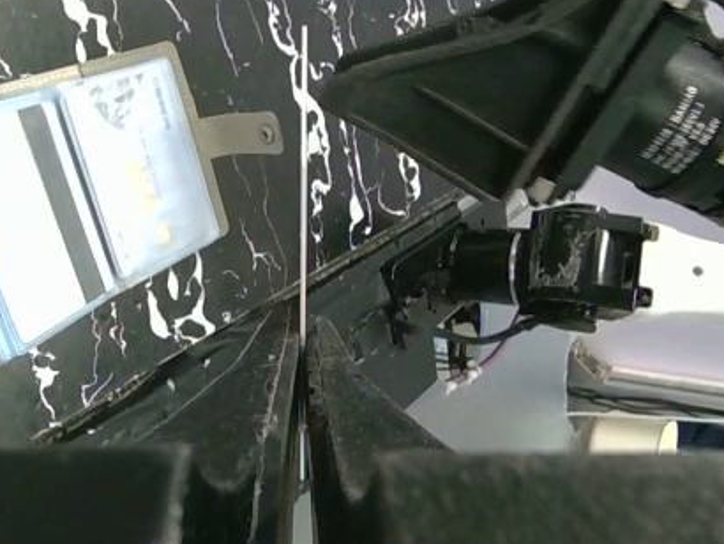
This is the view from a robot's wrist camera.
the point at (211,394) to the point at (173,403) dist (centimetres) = 28
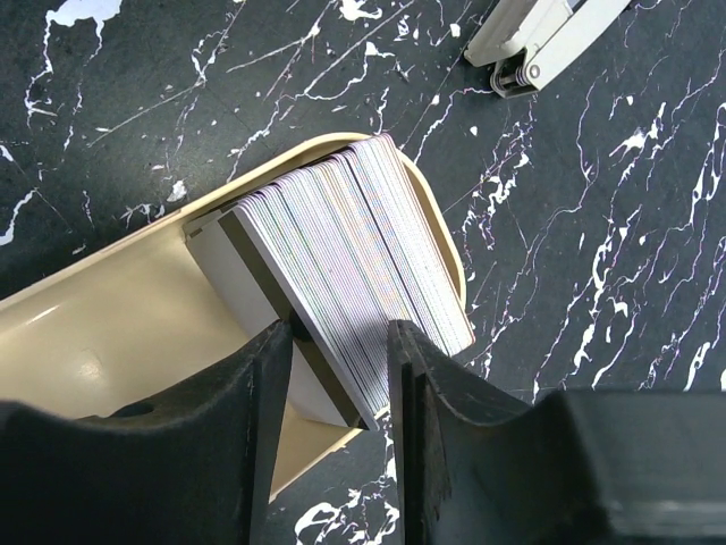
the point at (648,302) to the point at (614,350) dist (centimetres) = 4
